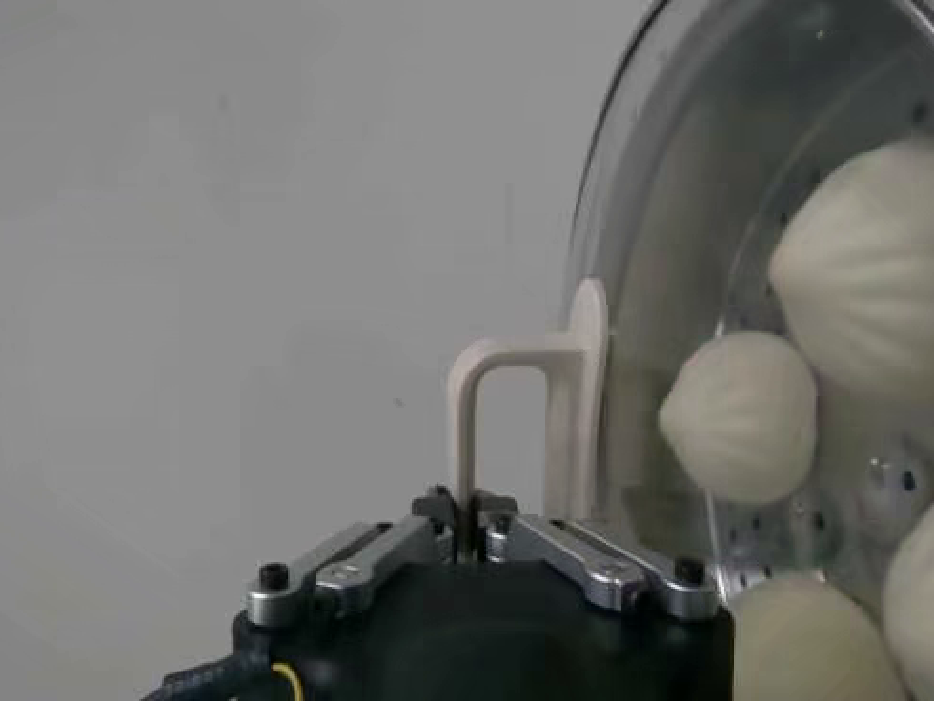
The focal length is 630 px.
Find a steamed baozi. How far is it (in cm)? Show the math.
Position in the image: (738, 410)
Edge pixels: (737, 334), (737, 500)
Span in pixels = 500 - 334 = 166 px
Physical span ≈ 7.1 cm
Distance from the camera = focal length × physical span / span in pixels = 630 × 7.1 / 166 = 26.9 cm
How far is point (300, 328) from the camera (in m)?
0.492
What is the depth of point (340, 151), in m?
0.461
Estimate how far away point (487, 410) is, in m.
0.514
